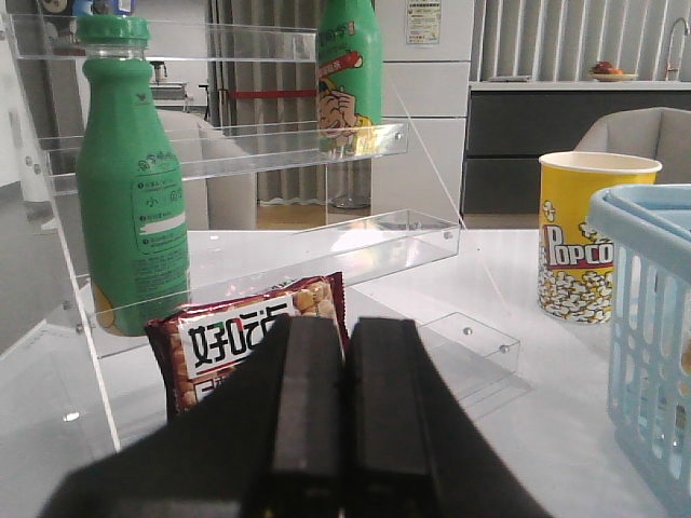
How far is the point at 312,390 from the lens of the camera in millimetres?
88

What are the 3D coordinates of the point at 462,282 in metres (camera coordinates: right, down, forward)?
(0.158, 0.064, 0.719)

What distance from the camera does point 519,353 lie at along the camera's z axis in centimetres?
53.8

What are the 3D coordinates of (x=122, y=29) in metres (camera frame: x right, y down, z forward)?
(-0.132, -0.121, 0.314)

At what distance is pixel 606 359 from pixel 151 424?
0.425 m

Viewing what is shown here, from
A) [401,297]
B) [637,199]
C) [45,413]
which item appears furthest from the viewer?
[401,297]

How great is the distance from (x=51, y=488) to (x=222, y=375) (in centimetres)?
15.3

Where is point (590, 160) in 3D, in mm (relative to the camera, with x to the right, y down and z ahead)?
(281, -86, 615)

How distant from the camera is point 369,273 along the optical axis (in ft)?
1.534

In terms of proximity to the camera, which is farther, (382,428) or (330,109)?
(330,109)

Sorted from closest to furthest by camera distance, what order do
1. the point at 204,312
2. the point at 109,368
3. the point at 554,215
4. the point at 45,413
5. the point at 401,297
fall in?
the point at 204,312
the point at 45,413
the point at 109,368
the point at 554,215
the point at 401,297

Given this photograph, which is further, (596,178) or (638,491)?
(596,178)

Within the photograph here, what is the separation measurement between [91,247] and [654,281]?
0.358 metres

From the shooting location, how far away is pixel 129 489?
0.061 metres

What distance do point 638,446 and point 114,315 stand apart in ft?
1.226

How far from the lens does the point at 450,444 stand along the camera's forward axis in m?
0.076

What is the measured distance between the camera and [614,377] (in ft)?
1.325

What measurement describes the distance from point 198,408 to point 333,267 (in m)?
0.363

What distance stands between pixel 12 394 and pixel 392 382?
501 millimetres

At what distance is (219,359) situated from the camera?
1.104ft

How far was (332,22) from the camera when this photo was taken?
502 mm

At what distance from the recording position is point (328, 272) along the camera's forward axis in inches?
17.22

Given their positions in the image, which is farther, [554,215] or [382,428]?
[554,215]
